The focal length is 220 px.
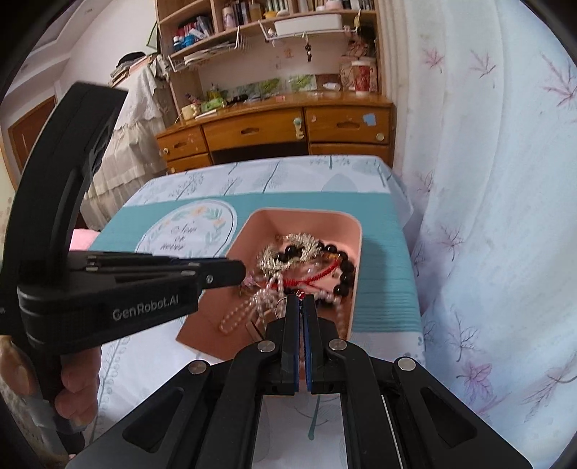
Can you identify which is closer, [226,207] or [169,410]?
[169,410]

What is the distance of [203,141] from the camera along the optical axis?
953mm

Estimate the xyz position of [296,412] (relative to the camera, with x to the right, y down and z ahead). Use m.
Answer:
(-0.001, 0.137, 0.146)

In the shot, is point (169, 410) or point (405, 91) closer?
point (169, 410)

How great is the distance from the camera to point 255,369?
65 mm

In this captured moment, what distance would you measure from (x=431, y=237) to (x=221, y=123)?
0.96 m

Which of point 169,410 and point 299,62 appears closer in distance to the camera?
point 169,410

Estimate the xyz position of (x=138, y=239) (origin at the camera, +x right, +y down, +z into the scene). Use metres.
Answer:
(-0.313, -0.016, 0.354)

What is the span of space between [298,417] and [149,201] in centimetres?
56.4

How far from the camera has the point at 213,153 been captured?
1.00m

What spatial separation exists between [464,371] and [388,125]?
85.4 cm

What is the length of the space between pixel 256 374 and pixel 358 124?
0.92 m

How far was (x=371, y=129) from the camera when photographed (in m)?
0.77

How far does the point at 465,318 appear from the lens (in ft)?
0.81

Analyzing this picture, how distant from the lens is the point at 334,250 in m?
0.25

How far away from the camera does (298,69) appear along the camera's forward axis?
104.5 centimetres

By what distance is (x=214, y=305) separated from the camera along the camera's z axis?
19.9 cm

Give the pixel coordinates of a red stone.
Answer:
(301,295)

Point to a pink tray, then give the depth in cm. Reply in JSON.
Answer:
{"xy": [355, 231], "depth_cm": 23.2}
